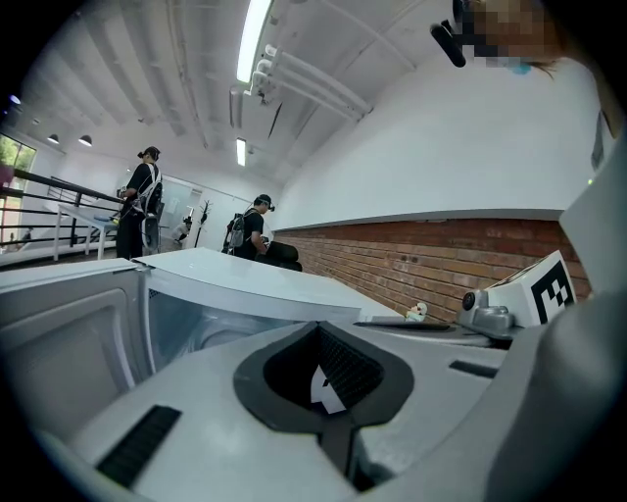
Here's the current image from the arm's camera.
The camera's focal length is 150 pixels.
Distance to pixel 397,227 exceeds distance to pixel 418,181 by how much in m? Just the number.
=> 0.22
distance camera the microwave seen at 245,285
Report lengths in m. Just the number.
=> 0.20
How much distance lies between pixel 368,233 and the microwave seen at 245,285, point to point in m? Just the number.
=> 1.07
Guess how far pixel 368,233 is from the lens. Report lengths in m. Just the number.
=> 1.11
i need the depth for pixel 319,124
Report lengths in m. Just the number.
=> 2.02
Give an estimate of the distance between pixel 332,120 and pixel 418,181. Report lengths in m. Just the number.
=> 2.05
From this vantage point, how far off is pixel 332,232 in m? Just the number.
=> 1.59
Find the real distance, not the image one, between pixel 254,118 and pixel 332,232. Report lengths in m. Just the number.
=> 2.21
